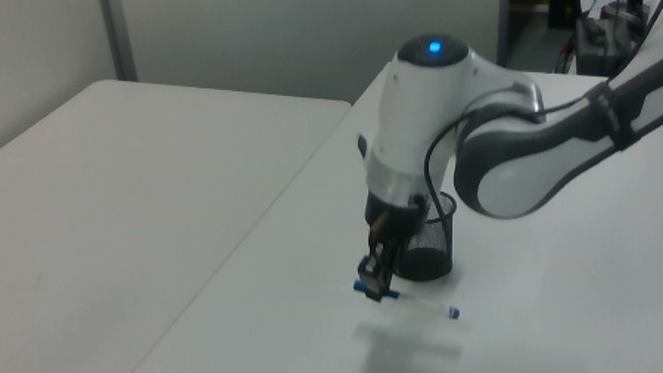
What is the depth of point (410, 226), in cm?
103.0
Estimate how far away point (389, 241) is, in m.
1.043
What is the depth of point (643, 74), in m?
0.815
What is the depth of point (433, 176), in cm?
97.4
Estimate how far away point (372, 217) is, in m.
1.036
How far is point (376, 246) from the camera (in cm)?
105.7
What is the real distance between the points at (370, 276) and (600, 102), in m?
0.340
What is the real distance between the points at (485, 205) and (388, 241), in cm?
18.4
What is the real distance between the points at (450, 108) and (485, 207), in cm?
11.1
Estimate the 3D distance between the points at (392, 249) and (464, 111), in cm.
20.6
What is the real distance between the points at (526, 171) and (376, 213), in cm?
21.9
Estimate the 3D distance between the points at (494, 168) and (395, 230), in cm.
19.7
